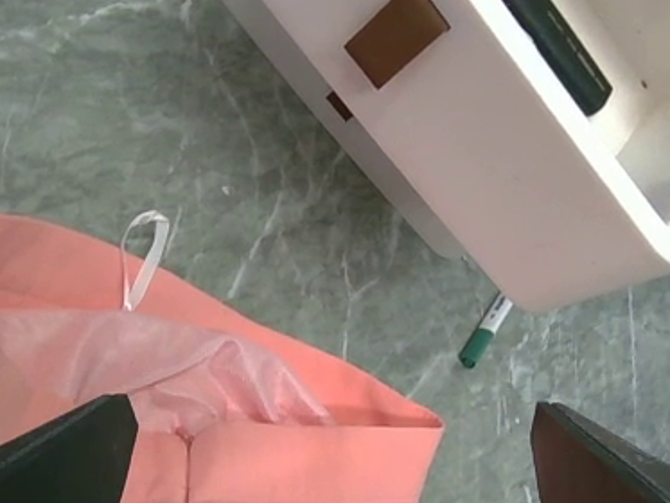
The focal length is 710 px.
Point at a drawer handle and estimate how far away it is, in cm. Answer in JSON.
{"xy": [406, 26], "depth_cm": 24.0}
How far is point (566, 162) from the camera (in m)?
0.247
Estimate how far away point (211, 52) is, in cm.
43.3
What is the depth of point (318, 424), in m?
0.379
